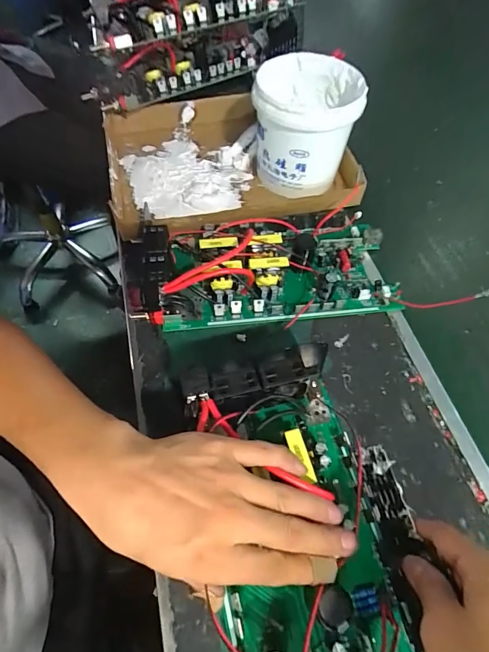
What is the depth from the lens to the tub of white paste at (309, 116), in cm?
45.9
